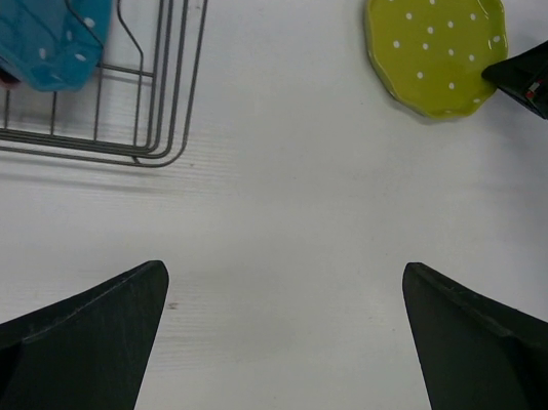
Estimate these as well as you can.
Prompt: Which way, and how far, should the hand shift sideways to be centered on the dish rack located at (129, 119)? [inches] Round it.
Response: Left by 6 in

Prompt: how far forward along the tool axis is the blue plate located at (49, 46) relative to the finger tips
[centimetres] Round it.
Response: 18 cm

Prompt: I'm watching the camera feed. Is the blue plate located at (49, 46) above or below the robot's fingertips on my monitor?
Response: Above

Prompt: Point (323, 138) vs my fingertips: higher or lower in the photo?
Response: Higher

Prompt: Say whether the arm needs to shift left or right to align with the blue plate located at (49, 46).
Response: Left

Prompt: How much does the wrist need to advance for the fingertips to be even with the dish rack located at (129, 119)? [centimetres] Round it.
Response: 21 cm

